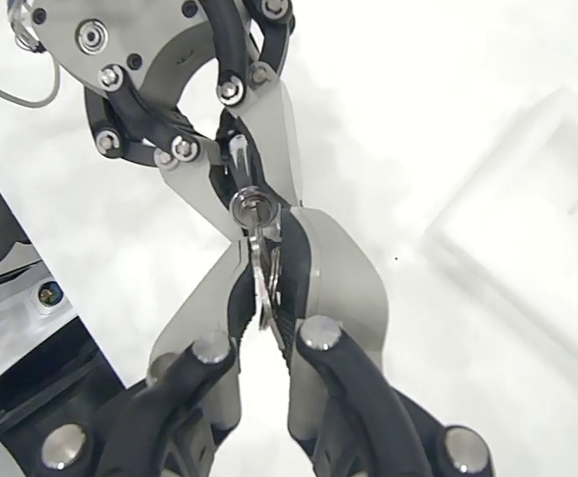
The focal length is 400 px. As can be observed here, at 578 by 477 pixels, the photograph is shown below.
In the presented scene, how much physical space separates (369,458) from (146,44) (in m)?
0.142

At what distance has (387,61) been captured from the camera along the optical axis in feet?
1.290

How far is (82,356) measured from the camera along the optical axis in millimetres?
763

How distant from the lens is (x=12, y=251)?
63.3 centimetres

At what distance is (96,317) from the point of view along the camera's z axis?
1.377 feet

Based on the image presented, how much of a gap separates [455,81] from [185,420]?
406 mm

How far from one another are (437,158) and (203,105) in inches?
9.52

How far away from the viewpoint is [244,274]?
0.112 meters

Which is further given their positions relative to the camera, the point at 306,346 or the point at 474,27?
the point at 474,27

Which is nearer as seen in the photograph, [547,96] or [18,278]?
[547,96]

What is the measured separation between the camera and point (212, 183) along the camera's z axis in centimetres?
15.0

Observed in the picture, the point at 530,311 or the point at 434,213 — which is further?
the point at 434,213

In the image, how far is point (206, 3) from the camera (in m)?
0.132

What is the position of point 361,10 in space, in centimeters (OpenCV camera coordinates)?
(7.1, -22.9, 39.6)

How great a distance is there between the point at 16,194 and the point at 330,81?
364 mm

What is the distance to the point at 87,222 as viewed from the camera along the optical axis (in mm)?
422

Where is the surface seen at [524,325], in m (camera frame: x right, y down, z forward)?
(0.225, 0.084, 0.378)

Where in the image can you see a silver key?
(262, 268)
